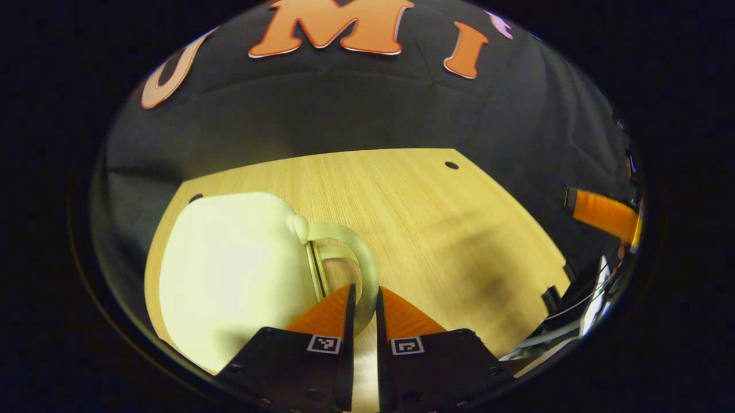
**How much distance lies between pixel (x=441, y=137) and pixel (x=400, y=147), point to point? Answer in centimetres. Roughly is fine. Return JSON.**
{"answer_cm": 17}

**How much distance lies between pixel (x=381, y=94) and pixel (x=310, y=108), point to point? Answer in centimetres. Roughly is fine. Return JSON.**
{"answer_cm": 21}

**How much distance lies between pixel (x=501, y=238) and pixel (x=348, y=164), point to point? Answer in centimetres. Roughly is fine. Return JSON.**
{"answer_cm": 46}

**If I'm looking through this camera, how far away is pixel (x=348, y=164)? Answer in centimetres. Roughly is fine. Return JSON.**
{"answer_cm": 52}

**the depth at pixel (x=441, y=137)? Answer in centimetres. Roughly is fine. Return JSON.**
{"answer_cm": 61}

